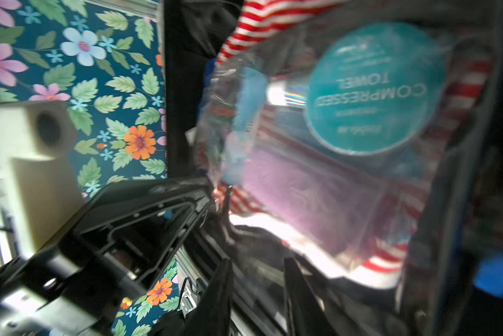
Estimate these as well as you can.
In the pointing direction, the distance still to close between the jaws and the teal compressed-towel puck near (x=374, y=88) is 3.3 cm.
The off-center distance of the teal compressed-towel puck near (x=374, y=88) from the gripper centerline is 5.7 cm right.
In my own camera frame, to point at the teal compressed-towel puck near (x=374, y=88) I have to go up.
